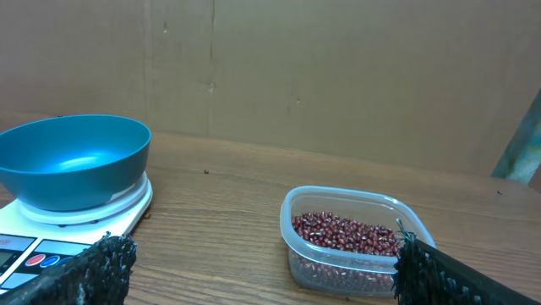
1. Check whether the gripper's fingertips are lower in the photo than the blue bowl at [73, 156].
Yes.
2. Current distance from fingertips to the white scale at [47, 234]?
0.318 metres.
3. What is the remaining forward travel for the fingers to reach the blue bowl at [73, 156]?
0.280 metres.
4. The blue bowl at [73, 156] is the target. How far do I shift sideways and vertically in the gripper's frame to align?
0.282 metres left; 0.099 metres down.
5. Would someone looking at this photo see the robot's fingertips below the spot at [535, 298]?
No.
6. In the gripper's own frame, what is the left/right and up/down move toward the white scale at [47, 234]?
0.241 metres left; 0.134 metres down.
